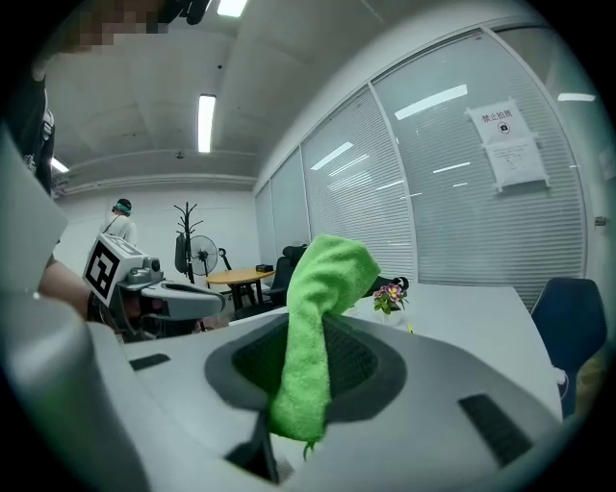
- From where this photo was taken, how far away is point (386, 260)? Reply in plain English.
- The depth of point (386, 260) is 0.96 metres.
- From where this photo was taken, how far away is the fan at (200, 254)? Reply in plain English.
- The depth of the fan at (200, 254) is 2.46 metres.
- From where this photo was taken, how far away is point (215, 248)? Reply in plain English.
- The depth of point (215, 248) is 2.84 metres.
- From where this photo was taken, how far away is point (324, 177)? Reply in plain English.
- The depth of point (324, 177) is 1.39 metres.
